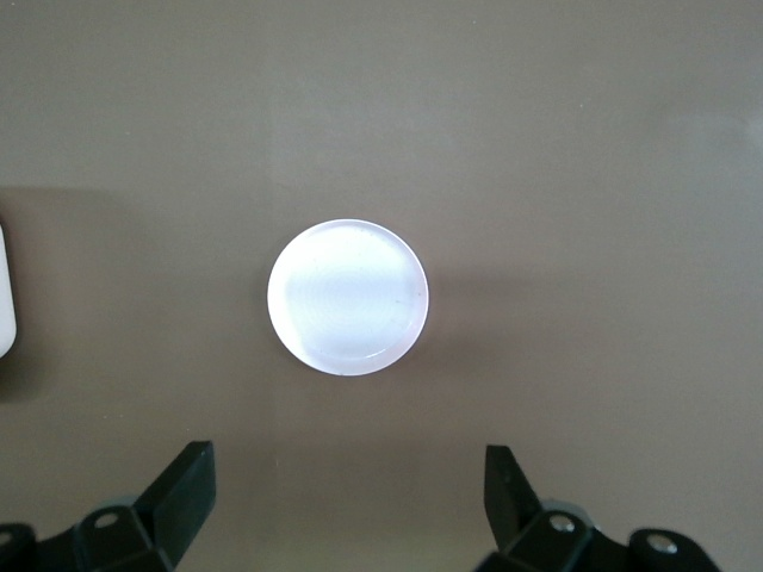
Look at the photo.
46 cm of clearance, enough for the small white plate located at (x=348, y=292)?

yes

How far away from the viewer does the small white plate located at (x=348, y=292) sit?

54.8 cm

